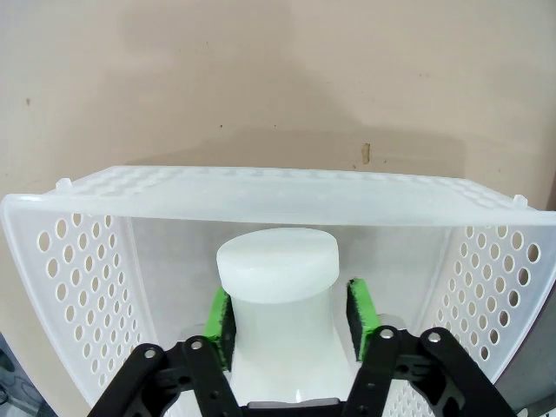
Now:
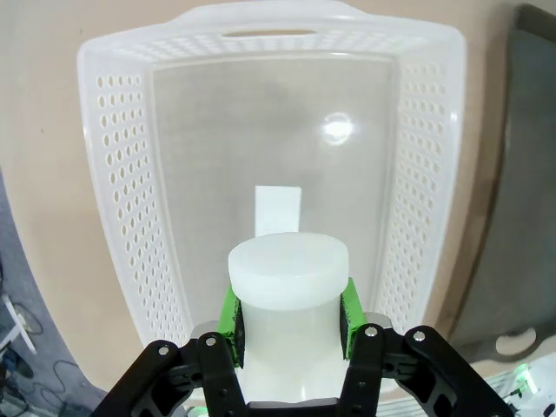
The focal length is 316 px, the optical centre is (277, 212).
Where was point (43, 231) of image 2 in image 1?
[17, 320]
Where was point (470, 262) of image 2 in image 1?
hidden
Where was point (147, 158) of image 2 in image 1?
[129, 292]
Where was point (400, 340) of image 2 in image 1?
on the gripper
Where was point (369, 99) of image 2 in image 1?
[424, 239]
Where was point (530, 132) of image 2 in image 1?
out of view
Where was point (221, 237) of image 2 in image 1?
hidden
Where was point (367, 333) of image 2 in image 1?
on the gripper
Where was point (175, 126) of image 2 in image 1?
[164, 255]
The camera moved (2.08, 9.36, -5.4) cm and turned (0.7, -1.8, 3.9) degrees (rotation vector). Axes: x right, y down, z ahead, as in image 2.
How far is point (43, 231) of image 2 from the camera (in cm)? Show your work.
Same point in image 1: (17, 320)
Lens distortion: too large to triangulate
Estimated depth ≈ 25.8 cm
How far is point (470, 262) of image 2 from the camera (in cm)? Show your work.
Same point in image 1: hidden, so can't triangulate
Estimated depth ≈ 26.9 cm
